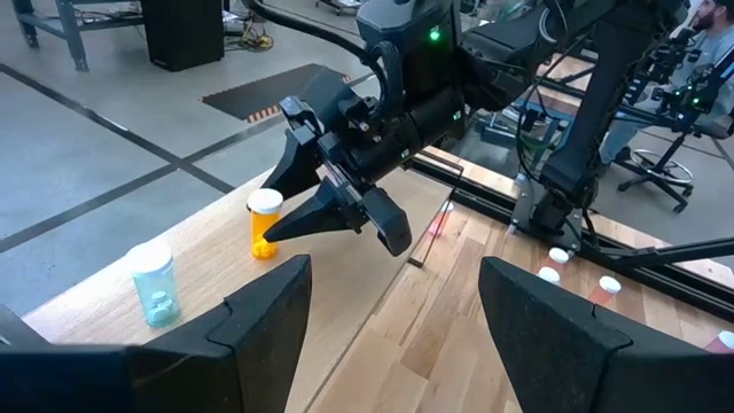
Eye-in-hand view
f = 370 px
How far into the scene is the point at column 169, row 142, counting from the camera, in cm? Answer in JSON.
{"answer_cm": 219.4}
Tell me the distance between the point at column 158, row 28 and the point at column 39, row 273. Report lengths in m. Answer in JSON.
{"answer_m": 2.241}
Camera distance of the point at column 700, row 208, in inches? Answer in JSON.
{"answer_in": 102.4}
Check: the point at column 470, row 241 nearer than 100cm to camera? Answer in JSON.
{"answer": true}
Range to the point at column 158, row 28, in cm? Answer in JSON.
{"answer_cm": 283.9}
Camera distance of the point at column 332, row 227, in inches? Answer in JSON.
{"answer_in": 12.8}
